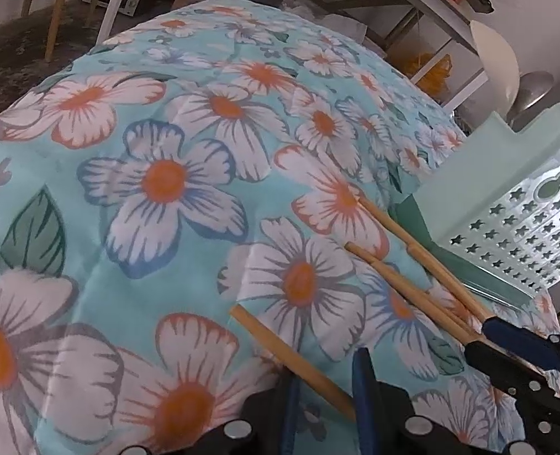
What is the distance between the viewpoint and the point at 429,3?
0.679 meters

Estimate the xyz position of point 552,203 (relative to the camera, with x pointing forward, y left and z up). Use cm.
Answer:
(15.9, -16.3, 2.2)

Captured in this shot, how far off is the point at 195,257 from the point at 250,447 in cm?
6.3

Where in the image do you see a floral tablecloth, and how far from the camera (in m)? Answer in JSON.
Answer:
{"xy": [111, 220], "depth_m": 0.102}

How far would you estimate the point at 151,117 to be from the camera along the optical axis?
131mm

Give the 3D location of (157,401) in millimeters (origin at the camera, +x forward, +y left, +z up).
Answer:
(78, 34, -45)

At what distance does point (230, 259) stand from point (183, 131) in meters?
0.061

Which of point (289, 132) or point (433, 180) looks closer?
point (289, 132)

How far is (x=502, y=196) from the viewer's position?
0.518 ft

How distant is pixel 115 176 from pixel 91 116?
0.035 meters

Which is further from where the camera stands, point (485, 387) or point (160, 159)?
point (485, 387)

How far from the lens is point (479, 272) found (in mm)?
210

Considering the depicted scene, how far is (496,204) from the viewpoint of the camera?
0.533 feet

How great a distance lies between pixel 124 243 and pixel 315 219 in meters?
0.084

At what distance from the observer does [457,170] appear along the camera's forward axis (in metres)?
0.185

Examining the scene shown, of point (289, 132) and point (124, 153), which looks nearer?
point (124, 153)

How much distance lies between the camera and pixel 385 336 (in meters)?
0.135

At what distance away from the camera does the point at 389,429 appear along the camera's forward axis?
68 millimetres
